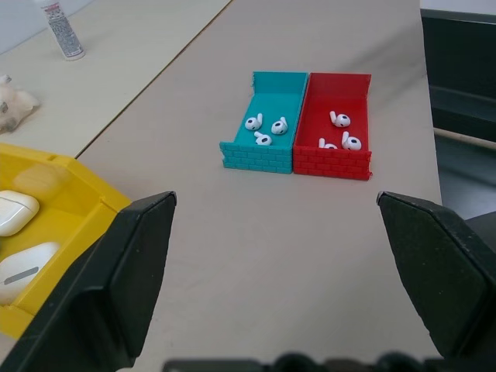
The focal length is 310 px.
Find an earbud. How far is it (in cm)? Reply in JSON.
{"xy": [342, 120], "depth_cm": 33.7}
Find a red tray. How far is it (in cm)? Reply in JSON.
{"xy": [339, 93], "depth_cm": 38.2}
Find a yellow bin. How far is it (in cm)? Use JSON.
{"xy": [80, 204], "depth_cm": 27.3}
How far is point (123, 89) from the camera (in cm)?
45.7
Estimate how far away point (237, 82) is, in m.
0.439
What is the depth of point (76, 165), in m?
0.240
